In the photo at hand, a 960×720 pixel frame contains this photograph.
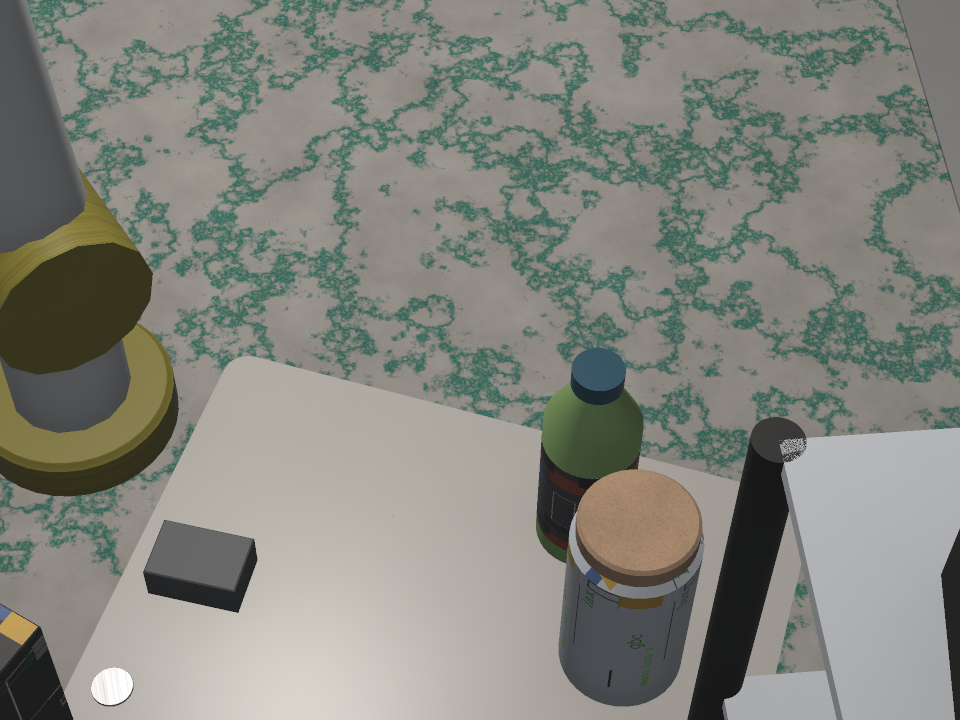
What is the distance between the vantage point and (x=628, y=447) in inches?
41.14

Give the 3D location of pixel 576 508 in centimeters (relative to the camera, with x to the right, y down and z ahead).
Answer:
(5.6, 8.7, 108.1)

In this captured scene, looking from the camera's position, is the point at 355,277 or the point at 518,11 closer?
the point at 355,277

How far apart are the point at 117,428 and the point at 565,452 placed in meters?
0.293

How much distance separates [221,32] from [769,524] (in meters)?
0.817

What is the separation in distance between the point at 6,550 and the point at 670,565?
428 mm

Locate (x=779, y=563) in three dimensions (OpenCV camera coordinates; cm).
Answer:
(18.4, 12.5, 113.4)

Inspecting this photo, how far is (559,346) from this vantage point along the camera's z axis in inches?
48.72

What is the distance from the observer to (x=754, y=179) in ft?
4.373

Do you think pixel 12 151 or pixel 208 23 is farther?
pixel 208 23

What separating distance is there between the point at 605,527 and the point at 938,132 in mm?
1400

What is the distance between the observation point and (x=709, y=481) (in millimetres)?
1170

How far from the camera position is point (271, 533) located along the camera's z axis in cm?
114.2

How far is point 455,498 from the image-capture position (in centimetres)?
116.0

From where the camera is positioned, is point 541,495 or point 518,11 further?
point 518,11

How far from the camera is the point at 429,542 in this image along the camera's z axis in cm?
114.0

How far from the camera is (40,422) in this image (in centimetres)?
114.3
